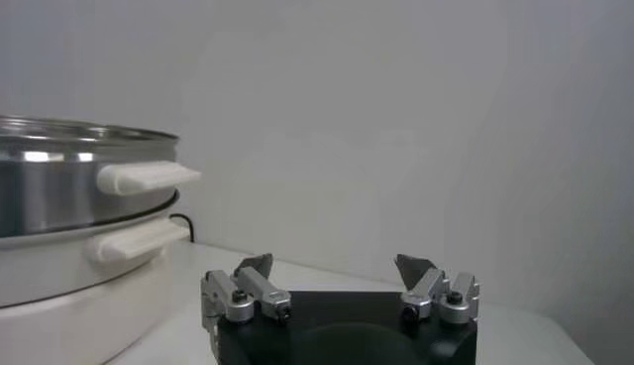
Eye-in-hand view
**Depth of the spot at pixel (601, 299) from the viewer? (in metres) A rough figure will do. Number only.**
0.50

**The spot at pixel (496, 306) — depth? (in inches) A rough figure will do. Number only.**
21

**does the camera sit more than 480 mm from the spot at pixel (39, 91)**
Yep.

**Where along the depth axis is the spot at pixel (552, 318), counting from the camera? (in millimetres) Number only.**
518

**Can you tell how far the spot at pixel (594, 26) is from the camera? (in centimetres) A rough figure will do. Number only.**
45

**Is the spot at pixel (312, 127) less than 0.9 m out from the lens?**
Yep.

